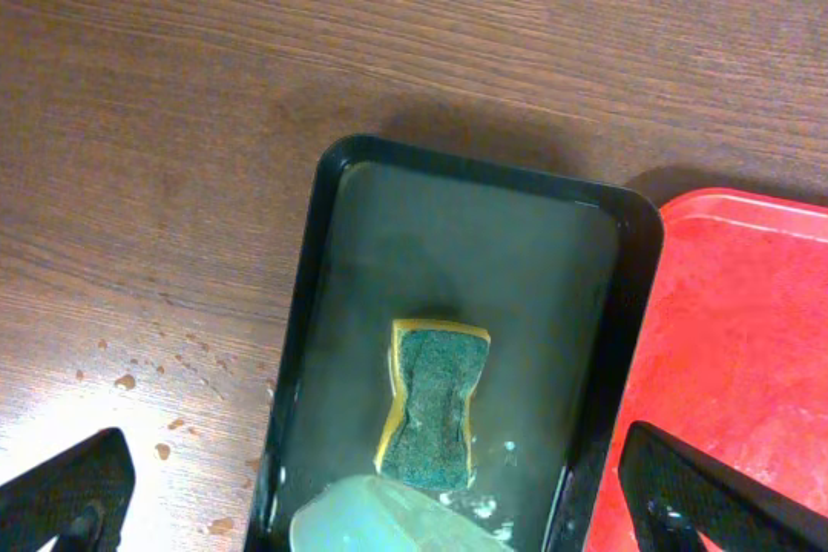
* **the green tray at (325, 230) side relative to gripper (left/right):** left
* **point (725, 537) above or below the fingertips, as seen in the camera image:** below
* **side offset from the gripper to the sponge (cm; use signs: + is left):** -3
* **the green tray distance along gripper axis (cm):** 22
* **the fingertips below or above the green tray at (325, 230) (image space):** below
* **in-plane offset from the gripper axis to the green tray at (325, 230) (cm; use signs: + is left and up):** 3, -4
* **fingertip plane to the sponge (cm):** 15
